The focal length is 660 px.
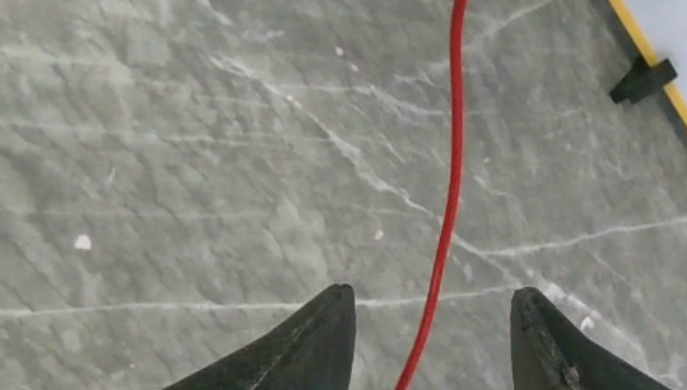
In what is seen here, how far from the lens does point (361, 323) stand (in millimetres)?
328

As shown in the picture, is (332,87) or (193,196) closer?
(193,196)

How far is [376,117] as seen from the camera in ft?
1.11

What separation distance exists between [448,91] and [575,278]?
132mm

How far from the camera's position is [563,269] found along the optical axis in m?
0.37

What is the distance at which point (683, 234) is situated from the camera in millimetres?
400

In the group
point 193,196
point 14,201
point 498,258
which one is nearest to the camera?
point 14,201

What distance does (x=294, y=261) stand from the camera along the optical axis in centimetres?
32.1

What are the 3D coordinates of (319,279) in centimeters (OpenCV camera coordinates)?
(-1.1, 4.1, 32.3)

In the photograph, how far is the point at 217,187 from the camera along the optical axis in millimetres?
313

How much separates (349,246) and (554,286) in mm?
126

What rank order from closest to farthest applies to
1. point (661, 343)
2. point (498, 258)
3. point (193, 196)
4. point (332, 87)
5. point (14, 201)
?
point (14, 201)
point (193, 196)
point (332, 87)
point (498, 258)
point (661, 343)

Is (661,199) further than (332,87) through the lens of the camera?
Yes

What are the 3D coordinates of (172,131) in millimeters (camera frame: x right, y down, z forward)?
(-74, -28, 308)

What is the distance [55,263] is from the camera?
290 millimetres

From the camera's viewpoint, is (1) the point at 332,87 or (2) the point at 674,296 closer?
(1) the point at 332,87

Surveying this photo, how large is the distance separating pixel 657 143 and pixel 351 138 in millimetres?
207

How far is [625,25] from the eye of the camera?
0.37 metres

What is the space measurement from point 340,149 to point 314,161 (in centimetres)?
1.5

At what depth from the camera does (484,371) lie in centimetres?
34.7

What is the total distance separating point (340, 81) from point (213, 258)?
0.347 ft

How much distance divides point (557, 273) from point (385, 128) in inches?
5.18

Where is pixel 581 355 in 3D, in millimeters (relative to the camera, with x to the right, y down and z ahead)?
(35, 24, 93)
